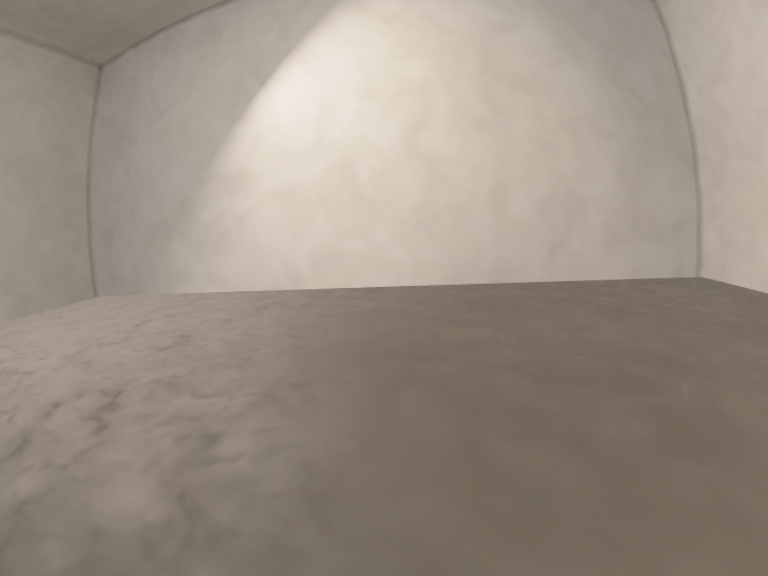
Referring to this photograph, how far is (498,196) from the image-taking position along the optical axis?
1.967 metres

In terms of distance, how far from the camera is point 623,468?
110mm

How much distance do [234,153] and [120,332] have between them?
2.139 metres

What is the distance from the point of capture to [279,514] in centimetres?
10.9

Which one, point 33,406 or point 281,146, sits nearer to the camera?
point 33,406

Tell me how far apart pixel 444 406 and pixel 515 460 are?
6.5cm

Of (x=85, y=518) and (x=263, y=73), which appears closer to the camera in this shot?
(x=85, y=518)

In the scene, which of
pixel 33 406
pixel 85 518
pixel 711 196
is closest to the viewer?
pixel 85 518

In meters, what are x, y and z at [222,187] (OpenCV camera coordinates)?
(-1.180, -0.734, 2.167)

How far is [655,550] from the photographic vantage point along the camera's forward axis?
2.45 inches

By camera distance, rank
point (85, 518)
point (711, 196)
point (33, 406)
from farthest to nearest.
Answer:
point (711, 196), point (33, 406), point (85, 518)

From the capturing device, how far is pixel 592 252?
1.943 m

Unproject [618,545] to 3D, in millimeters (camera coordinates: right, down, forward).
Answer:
(83, 91, 72)

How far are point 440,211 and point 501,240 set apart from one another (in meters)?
0.430

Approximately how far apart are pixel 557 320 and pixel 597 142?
2.181 meters

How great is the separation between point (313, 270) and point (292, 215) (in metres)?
0.398

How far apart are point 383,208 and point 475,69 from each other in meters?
1.153

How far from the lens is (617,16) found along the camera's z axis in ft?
5.100

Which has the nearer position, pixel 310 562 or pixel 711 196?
pixel 310 562

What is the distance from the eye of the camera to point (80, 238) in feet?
7.518

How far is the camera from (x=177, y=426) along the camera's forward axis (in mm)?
168

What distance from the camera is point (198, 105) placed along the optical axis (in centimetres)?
207.9

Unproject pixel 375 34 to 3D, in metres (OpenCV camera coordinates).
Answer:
(-0.059, -1.764, 1.855)
